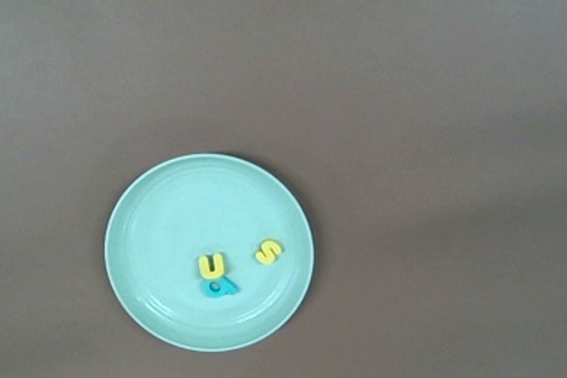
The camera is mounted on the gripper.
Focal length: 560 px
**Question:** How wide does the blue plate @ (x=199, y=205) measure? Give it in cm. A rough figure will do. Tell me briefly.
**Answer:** The blue plate @ (x=199, y=205): about 20cm.

